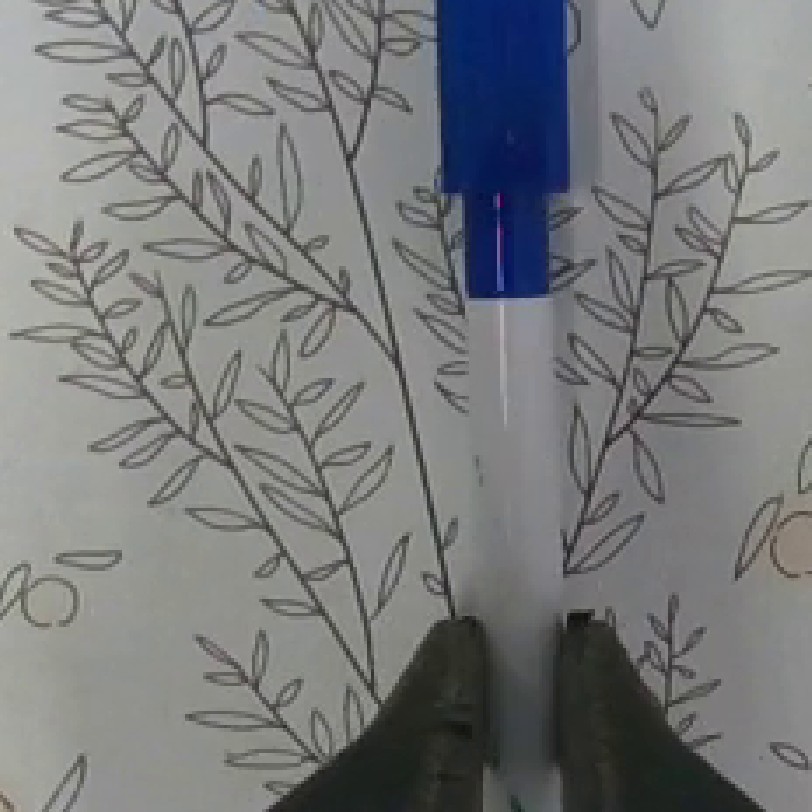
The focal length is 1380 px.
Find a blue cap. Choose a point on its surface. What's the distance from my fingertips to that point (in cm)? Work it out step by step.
Where the fingertips would meet: at (527, 651), depth ≈ 14.9 cm
Blue cap: at (505, 5), depth ≈ 13.3 cm
Ahead = object depth − fingertip depth = 13.3 − 14.9 = -1.6 cm
Right of the fingertips ≈ -0.2 cm
Down from the fingertips ≈ -6.4 cm
Total distance = √(ahead² + right² + down²) = √((-1.6)² + (-0.2)² + (-6.4)²) = 6.6 cm
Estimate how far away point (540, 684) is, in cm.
14.9
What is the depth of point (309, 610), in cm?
15.2
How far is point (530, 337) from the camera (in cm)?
14.2
